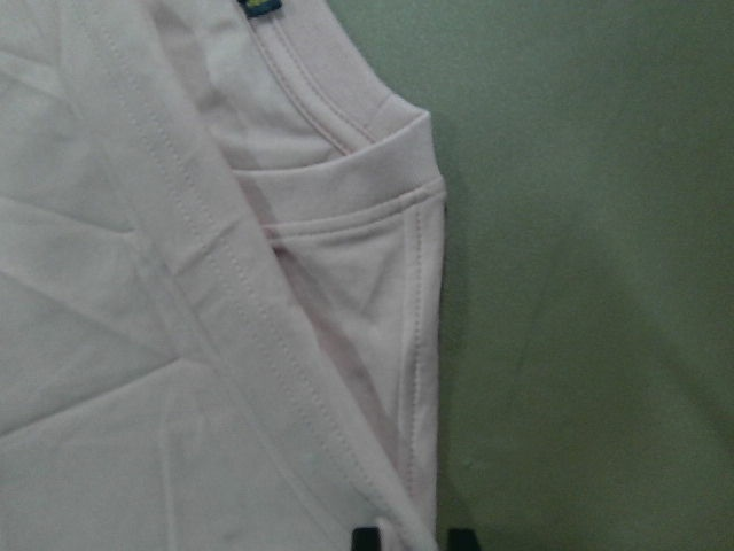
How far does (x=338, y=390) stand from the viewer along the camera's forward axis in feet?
0.48

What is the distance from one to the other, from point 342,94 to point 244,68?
1.20 inches

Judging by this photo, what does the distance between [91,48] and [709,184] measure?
0.18 metres

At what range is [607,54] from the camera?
15.1 cm

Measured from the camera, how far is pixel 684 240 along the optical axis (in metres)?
0.15

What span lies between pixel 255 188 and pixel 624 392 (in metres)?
0.12

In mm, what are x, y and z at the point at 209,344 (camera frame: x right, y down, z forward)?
(-45, 20, 151)

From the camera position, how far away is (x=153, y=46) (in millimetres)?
155

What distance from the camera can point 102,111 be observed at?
0.513 ft

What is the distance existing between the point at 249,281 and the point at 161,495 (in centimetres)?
6.7

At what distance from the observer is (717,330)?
5.72 inches

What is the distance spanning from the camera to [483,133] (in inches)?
6.01

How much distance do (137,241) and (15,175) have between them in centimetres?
4.5

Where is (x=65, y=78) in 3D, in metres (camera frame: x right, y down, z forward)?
(-0.091, -0.058, 0.159)

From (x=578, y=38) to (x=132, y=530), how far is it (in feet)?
0.63

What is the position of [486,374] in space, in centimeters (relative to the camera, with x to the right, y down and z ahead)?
(3.3, 2.8, 14.9)

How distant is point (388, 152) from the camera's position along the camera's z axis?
0.490ft

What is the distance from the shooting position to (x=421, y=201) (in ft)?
0.49
